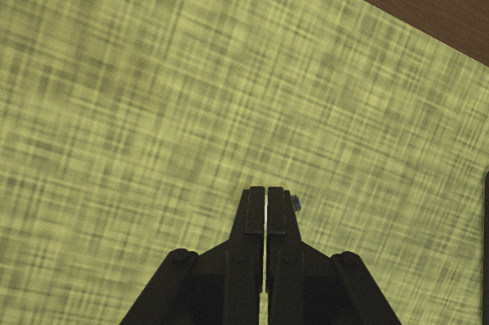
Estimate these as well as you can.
tool tip to pixel (117, 275) along axis (mm)	57
required lateral move for pixel (117, 275)	left
fingertip move to pixel (324, 116) (mm)	39 to the right / 6 up / 113 forward
wrist cam up-down from the gripper's centerline to pixel (117, 275) (mm)	83 down
